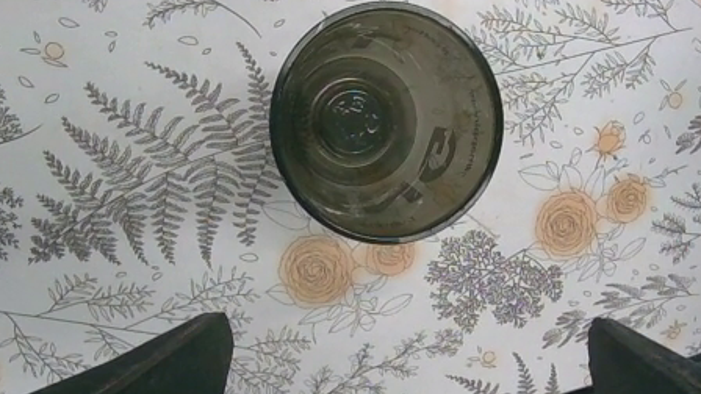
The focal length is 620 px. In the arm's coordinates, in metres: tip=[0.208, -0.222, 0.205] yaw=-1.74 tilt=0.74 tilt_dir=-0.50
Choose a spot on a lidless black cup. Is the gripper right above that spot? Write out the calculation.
Lidless black cup: at (385, 114)
Spot straight below the gripper: (309, 228)
Offset right in the picture ≈ 0.039 m
Offset up in the picture ≈ 0.059 m
Picture right, in the arm's axes = (cos(yaw), sin(yaw)) = (cos(-1.74), sin(-1.74)) = (-0.168, -0.986)
Picture up, in the arm's axes = (-sin(yaw), cos(yaw)) = (0.986, -0.168)
Move = offset right · picture right + offset up · picture up = 0.039 · (-0.168, -0.986) + 0.059 · (0.986, -0.168) = (0.052, -0.048) m
Target = tip + move = (0.208, -0.222) + (0.052, -0.048) = (0.260, -0.270) m
Length of the move = √(0.052² + (-0.048)²) = 0.071 m
Lined up (within 0.02 m)? 0.071 ≥ 0.02, so no
